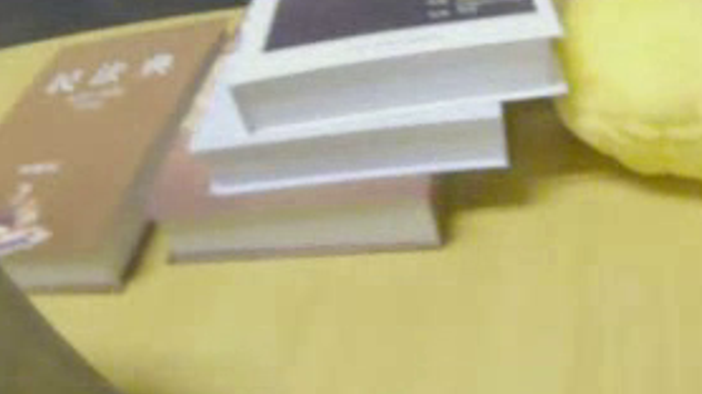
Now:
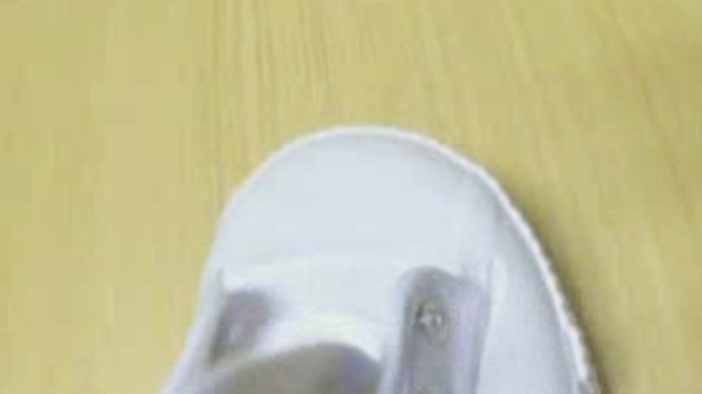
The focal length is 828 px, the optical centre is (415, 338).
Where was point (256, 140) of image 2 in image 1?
out of view
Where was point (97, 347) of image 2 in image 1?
out of view
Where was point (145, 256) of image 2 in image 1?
out of view
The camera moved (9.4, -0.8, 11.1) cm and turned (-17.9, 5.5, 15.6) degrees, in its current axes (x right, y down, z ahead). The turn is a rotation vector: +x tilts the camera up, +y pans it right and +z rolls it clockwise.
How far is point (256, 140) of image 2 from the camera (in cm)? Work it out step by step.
Match in image 1: out of view, so can't triangulate
Estimated depth: about 24.1 cm
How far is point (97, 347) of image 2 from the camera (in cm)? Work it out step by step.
Match in image 1: out of view, so can't triangulate
Estimated depth: about 23.4 cm
